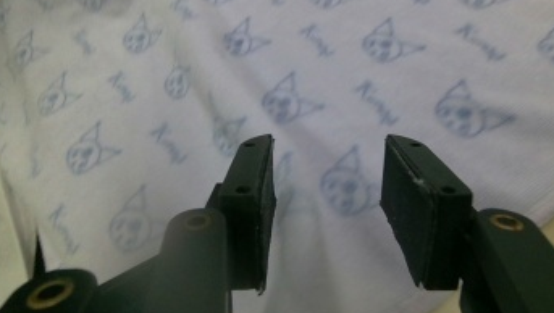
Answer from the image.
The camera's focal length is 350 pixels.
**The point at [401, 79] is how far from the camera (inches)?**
6.5

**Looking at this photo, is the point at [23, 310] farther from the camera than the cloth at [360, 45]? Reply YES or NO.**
NO.

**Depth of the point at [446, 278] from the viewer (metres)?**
0.075

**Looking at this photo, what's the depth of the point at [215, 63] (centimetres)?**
19.5

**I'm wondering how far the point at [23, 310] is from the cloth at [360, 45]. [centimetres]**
16.9

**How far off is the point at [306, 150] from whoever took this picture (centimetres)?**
15.7

